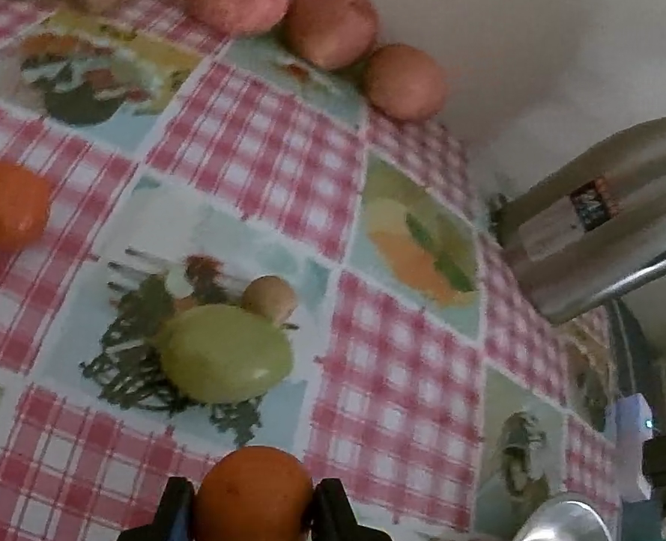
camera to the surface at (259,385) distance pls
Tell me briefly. 170 mm.
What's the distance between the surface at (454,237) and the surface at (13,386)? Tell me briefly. Roughly 306 mm.
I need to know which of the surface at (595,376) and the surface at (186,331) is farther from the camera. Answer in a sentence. My answer is the surface at (595,376).
